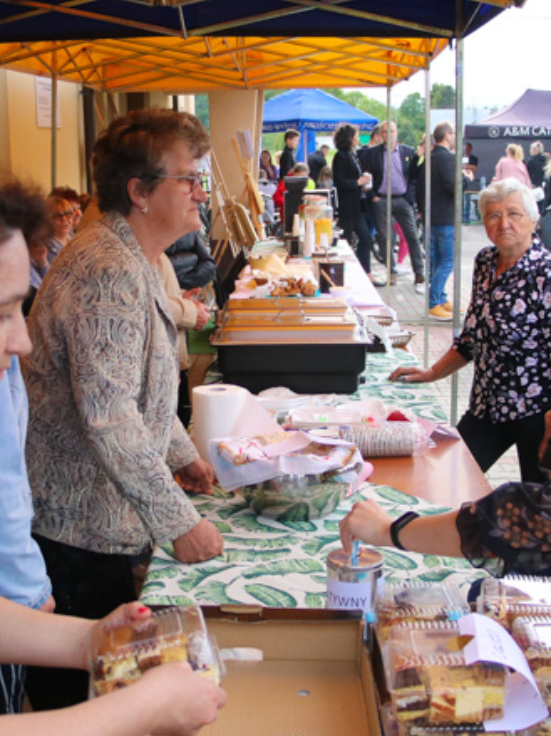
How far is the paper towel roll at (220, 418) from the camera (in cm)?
281.8
